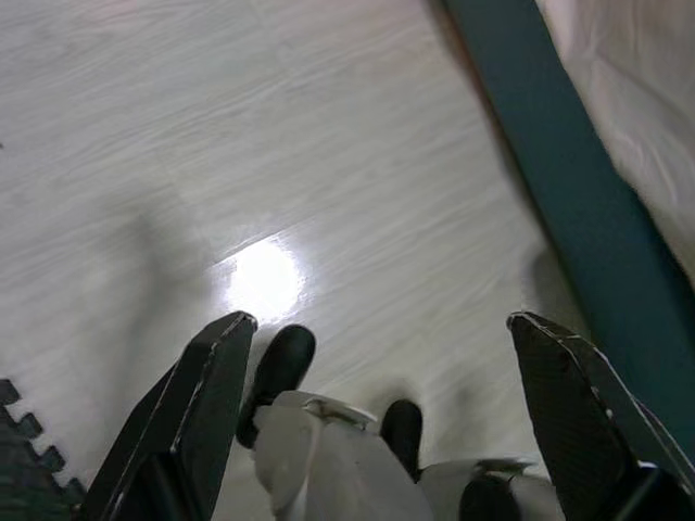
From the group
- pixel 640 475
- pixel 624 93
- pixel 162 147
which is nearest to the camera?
pixel 640 475

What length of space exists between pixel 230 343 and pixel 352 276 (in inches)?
24.04

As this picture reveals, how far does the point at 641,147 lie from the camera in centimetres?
52.2

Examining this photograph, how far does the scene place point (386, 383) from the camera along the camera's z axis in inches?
28.12

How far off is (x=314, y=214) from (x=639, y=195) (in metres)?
0.444

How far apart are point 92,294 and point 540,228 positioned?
74.4 centimetres

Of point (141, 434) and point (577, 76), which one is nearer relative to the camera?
point (141, 434)

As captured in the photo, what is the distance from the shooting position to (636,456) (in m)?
0.066

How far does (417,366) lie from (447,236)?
224 millimetres

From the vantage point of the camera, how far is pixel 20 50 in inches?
23.90

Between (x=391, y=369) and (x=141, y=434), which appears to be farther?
(x=391, y=369)

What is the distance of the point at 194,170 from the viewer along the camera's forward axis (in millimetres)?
653

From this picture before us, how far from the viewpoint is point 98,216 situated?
616 millimetres

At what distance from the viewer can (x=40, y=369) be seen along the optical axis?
587mm

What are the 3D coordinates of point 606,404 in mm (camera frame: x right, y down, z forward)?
(43, 25, 74)

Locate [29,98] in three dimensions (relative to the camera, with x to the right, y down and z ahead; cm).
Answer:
(-43.8, -21.7, 60.5)

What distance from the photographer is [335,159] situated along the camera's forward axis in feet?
2.319

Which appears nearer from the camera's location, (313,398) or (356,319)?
(313,398)

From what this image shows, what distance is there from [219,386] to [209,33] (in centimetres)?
71.5

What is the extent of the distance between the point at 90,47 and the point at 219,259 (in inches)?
13.87

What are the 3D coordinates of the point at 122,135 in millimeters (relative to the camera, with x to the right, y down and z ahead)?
(-326, -174, 632)

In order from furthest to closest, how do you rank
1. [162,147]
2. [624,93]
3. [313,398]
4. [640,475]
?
[162,147], [624,93], [313,398], [640,475]

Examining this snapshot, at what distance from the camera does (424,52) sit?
0.759m
